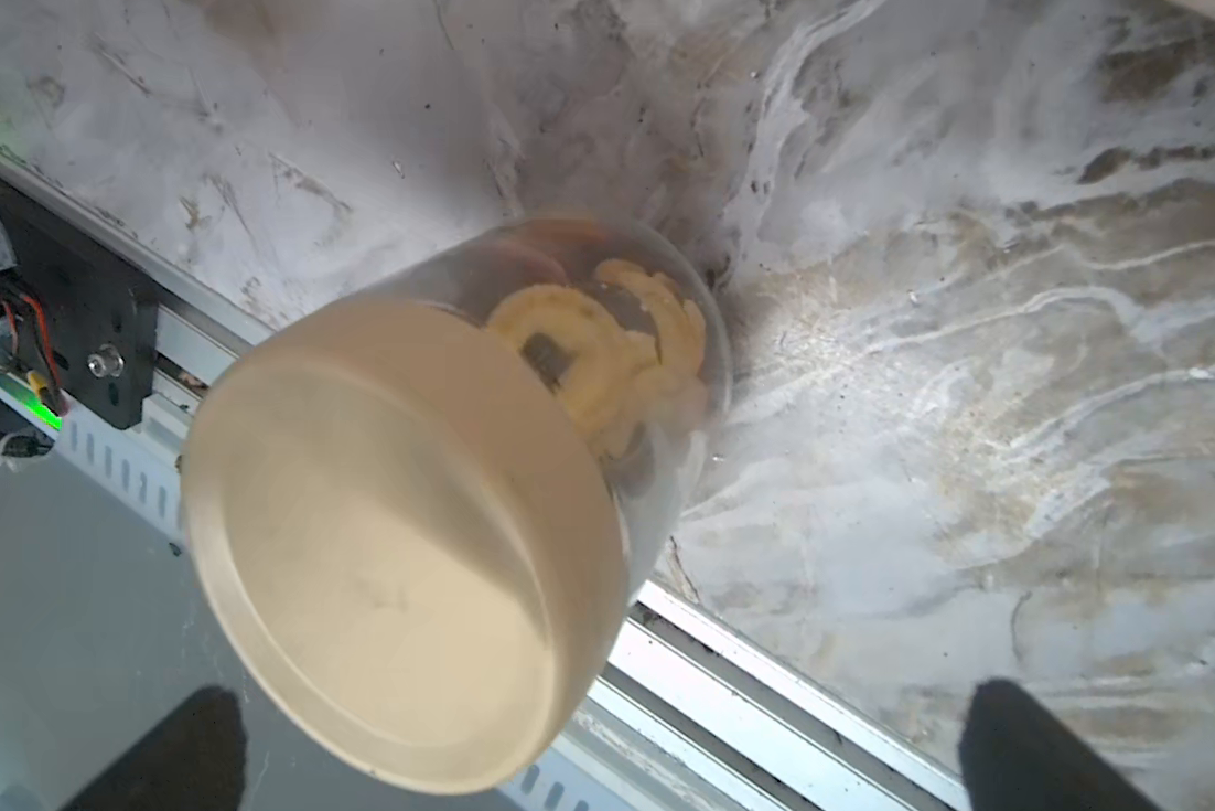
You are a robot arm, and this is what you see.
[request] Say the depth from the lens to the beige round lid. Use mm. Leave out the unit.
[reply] 116
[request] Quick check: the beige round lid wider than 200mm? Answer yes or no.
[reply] No.
